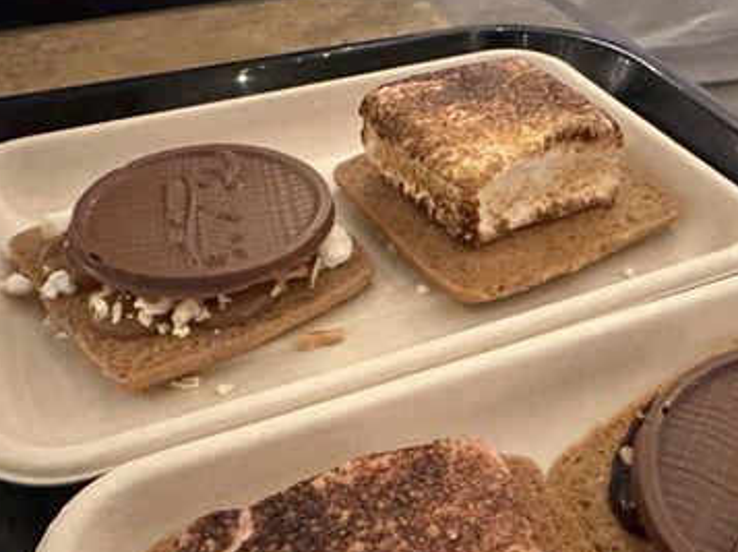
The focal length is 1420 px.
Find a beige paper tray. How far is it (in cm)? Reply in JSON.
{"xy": [383, 323], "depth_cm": 31.2}
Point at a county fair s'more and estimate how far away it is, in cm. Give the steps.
Pixel: (189, 261)
Opposite edges: (7, 290), (354, 240)
Span in the image = √((354 - 7)² + (290 - 240)²) = 351 px
True span ≈ 7.5 cm
Distance from the camera = focal length · true span / span in the image = 1420 · 7.5 / 351 = 30.3 cm
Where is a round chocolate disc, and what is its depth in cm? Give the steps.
Pixel: (199, 222)
Opposite edges: (69, 238), (331, 201)
Span in the image = √((331 - 69)² + (238 - 201)²) = 265 px
True span ≈ 5.7 cm
Distance from the camera = focal length · true span / span in the image = 1420 · 5.7 / 265 = 30.5 cm
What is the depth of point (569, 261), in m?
0.316
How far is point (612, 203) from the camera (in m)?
0.331
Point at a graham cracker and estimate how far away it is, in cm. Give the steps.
Pixel: (203, 340)
Opposite edges: (58, 327), (369, 282)
Span in the image = √((369 - 58)² + (327 - 282)²) = 314 px
True span ≈ 6.5 cm
Distance from the camera = focal length · true span / span in the image = 1420 · 6.5 / 314 = 29.4 cm
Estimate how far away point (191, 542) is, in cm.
24.1
